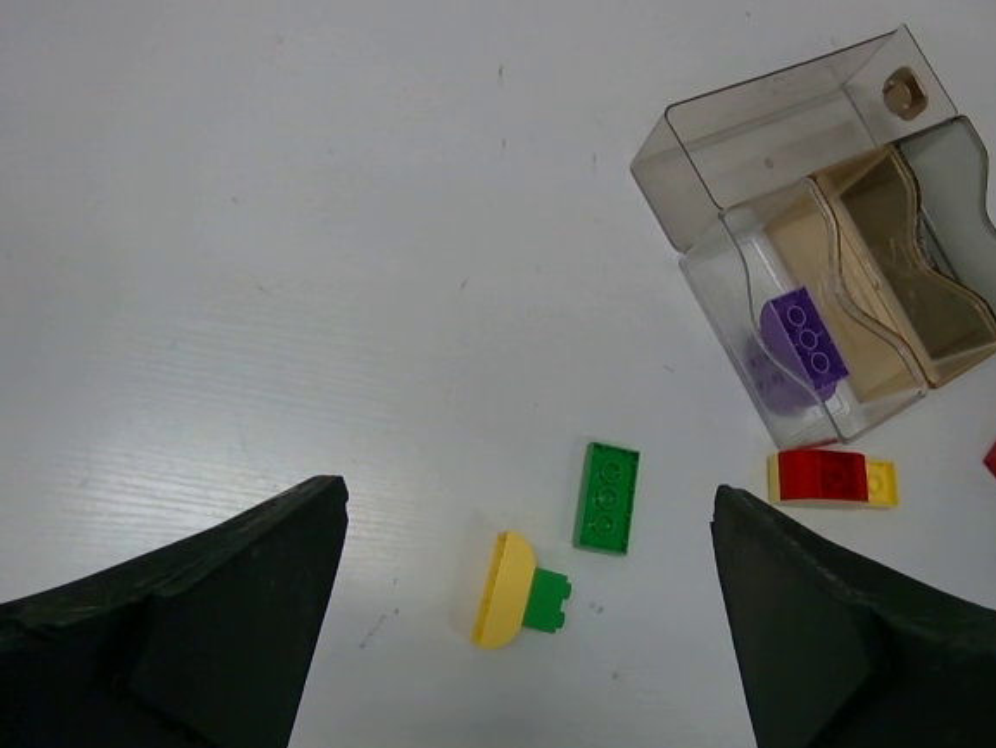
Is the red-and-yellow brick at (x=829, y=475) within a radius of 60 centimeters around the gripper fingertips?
Yes

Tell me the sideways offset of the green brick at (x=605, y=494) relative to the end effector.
3.7 centimeters to the right

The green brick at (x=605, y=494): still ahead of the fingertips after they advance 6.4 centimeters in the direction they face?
Yes

